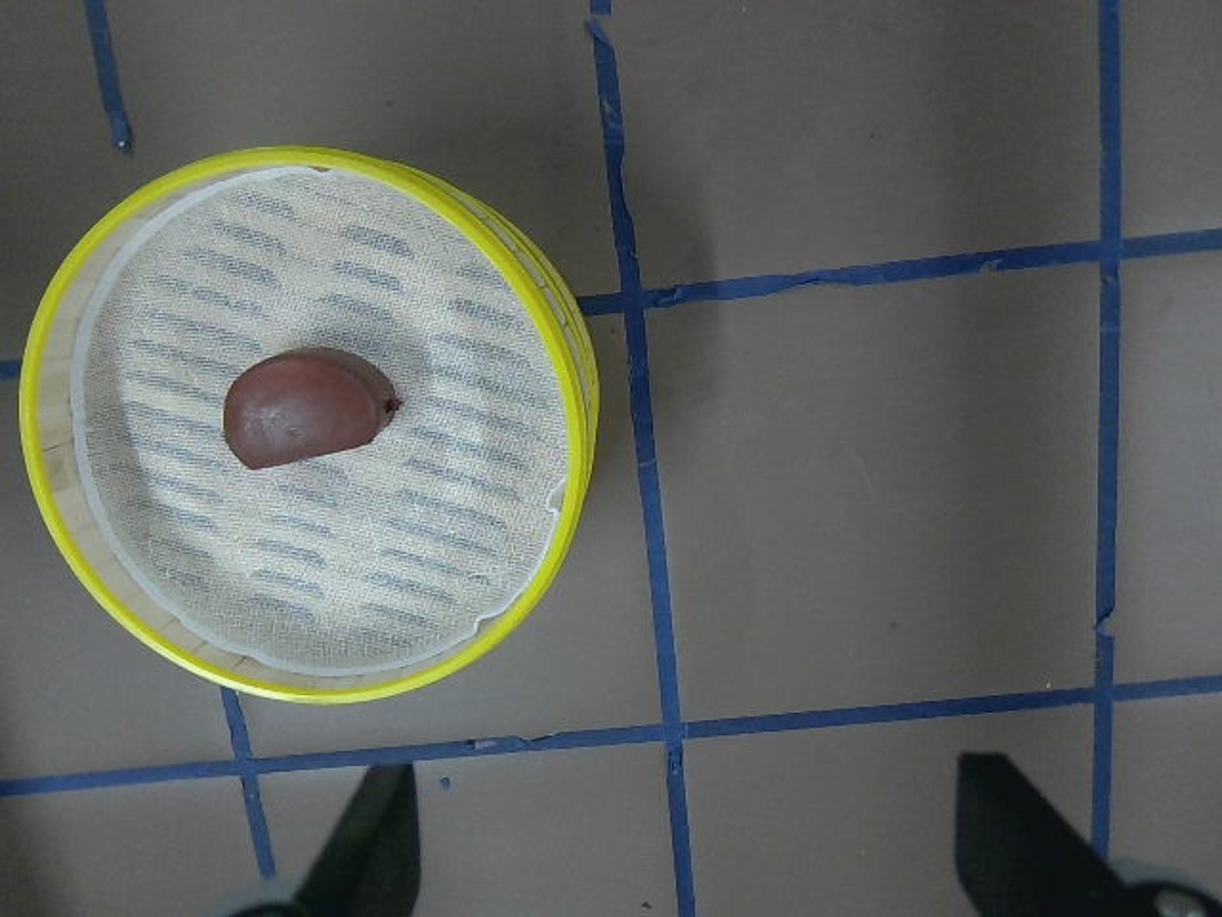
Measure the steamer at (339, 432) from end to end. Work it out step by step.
True size ~ 22.3 cm
Edges: (26, 349), (585, 498)
Size in the image = sqrt((585 - 26)**2 + (498 - 349)**2) = 579 px
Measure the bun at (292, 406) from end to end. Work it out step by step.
True size ~ 6.7 cm
Edges: (225, 422), (392, 384)
Size in the image = sqrt((392 - 225)**2 + (422 - 384)**2) = 171 px
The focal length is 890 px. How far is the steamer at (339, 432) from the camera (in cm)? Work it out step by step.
Distance from the camera = focal length * true size / size in the image = 890 * 22.3 / 579 = 34.3 cm
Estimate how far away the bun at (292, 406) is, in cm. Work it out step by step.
Distance from the camera = focal length * true size / size in the image = 890 * 6.7 / 171 = 34.9 cm
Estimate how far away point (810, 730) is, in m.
0.495
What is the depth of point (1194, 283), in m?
0.439
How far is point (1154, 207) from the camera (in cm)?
43.2
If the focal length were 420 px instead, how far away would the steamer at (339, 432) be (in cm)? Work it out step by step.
Distance from the camera = focal length * true size / size in the image = 420 * 22.3 / 579 = 16.2 cm
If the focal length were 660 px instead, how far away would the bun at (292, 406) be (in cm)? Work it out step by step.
Distance from the camera = focal length * true size / size in the image = 660 * 6.7 / 171 = 25.9 cm
